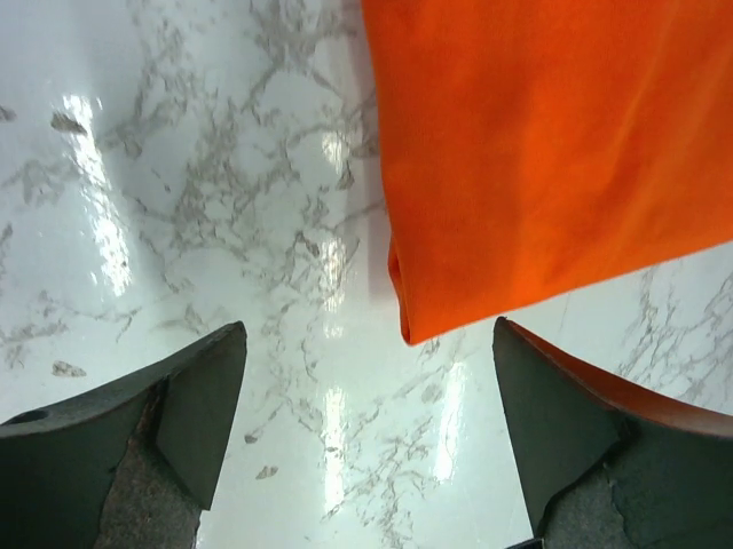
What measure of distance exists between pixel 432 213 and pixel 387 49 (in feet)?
0.19

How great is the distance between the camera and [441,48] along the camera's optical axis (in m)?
0.15

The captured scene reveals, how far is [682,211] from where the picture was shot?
8.61 inches

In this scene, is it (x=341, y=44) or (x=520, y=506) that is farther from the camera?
(x=520, y=506)

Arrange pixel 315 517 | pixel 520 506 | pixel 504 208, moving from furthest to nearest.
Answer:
pixel 520 506 > pixel 315 517 > pixel 504 208

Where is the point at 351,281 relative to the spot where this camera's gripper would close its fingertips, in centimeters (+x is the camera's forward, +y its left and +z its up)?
(4.5, 0.8, 1.6)

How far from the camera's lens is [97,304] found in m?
0.16

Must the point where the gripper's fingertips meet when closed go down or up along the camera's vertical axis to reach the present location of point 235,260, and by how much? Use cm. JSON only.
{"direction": "up", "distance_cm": 2.5}

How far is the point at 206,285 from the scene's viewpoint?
0.566ft

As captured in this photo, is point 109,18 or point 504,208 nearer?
point 109,18

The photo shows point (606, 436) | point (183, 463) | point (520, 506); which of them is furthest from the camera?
point (520, 506)

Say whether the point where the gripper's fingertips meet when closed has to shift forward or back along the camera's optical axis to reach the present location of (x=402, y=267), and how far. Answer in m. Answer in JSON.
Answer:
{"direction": "forward", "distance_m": 0.022}

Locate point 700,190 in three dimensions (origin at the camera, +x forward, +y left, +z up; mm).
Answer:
(219, -161, 43)

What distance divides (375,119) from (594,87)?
0.279ft

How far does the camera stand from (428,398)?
241 mm

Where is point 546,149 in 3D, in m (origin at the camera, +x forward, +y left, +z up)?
(0.174, -0.068, 0.050)

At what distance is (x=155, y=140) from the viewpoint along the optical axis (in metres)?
0.15

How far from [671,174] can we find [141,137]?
223mm

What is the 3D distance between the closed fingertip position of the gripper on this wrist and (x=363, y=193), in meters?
0.06

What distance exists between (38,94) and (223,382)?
101 mm

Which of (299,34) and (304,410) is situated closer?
(299,34)

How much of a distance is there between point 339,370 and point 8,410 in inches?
5.08

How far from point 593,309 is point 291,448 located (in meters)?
0.18

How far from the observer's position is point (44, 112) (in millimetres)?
133

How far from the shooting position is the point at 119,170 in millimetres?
146

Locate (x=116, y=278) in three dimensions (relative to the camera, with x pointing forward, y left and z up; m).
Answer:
(0.160, 0.092, -0.001)

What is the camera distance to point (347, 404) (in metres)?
0.22
